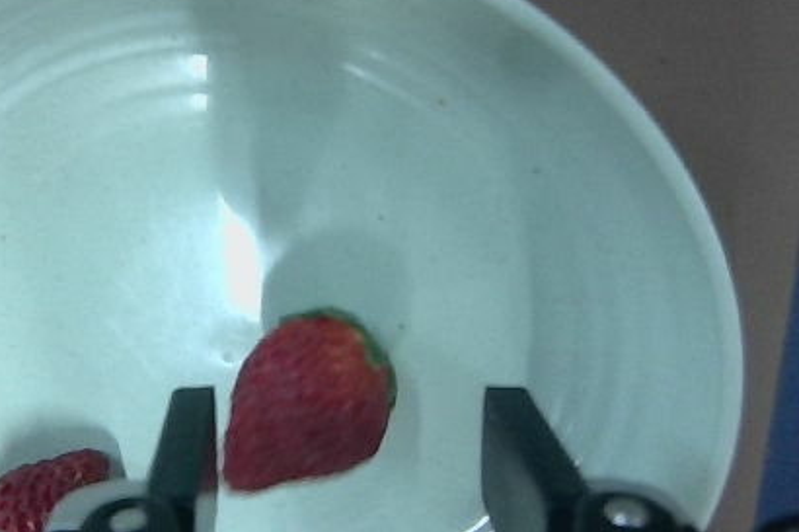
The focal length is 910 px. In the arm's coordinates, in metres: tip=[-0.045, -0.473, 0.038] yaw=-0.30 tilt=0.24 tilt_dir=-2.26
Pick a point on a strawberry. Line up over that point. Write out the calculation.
Strawberry: pixel (316, 384)
Going straight down, the gripper lands at: (358, 363)
Error right in the picture: about -0.008 m
Error up in the picture: about -0.001 m
Picture right, in the arm's axes = (cos(yaw), sin(yaw)) = (cos(-0.30), sin(-0.30)) = (0.955, -0.296)
Picture up, in the arm's axes = (-sin(yaw), cos(yaw)) = (0.296, 0.955)
Move = error right * picture right + error up * picture up = -0.008 * (0.955, -0.296) + (-0.001) * (0.296, 0.955) = (-0.008, 0.001) m
Goal = tip + move = (-0.045, -0.473) + (-0.008, 0.001) = (-0.053, -0.472) m
Distance to move = sqrt((-0.008)^2 + 0.001^2) = 0.008 m
Lined up before the move (within 0.02 m)? 0.008 < 0.02, so yes
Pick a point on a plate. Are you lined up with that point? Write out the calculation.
Plate: pixel (117, 131)
Going straight down, the gripper lands at: (358, 363)
Error right in the picture: about -0.048 m
Error up in the picture: about 0.043 m
Picture right, in the arm's axes = (cos(yaw), sin(yaw)) = (cos(-0.30), sin(-0.30)) = (0.955, -0.296)
Picture up, in the arm's axes = (-sin(yaw), cos(yaw)) = (0.296, 0.955)
Move = error right * picture right + error up * picture up = -0.048 * (0.955, -0.296) + 0.043 * (0.296, 0.955) = (-0.033, 0.055) m
Goal = tip + move = (-0.045, -0.473) + (-0.033, 0.055) = (-0.078, -0.418) m
Distance to move = sqrt((-0.033)^2 + 0.055^2) = 0.064 m
Lined up (within 0.02 m)? 0.064 >= 0.02, so no
